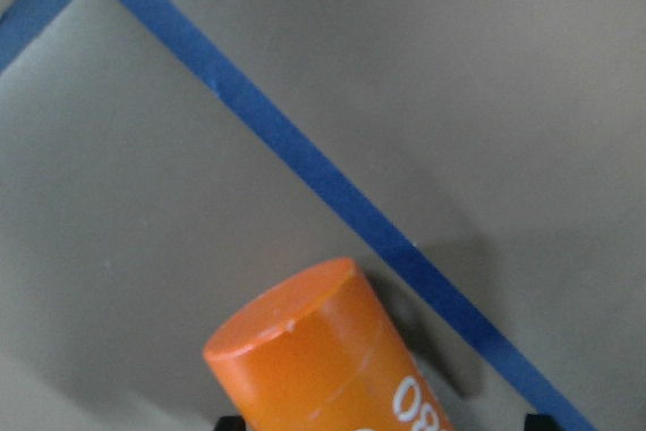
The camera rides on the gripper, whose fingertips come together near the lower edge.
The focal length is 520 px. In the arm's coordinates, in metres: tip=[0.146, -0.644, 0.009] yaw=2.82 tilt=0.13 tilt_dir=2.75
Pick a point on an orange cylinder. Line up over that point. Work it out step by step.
Orange cylinder: pixel (345, 417)
Spot straight below the gripper: (388, 427)
Gap right in the image ≈ -0.018 m
Gap up in the image ≈ 0.022 m
Image right, in the arm's axes = (cos(yaw), sin(yaw)) = (cos(2.82), sin(2.82)) = (-0.949, 0.316)
Image up, in the arm's axes = (-sin(yaw), cos(yaw)) = (-0.316, -0.949)
Move = gap right × image right + gap up × image up = -0.018 × (-0.949, 0.316) + 0.022 × (-0.316, -0.949) = (0.010, -0.027) m
Target = tip + move = (0.146, -0.644) + (0.010, -0.027) = (0.156, -0.671) m
Distance to move = √(0.010² + (-0.027)²) = 0.029 m
Lined up before the move (within 0.02 m)? 0.029 ≥ 0.02, so no
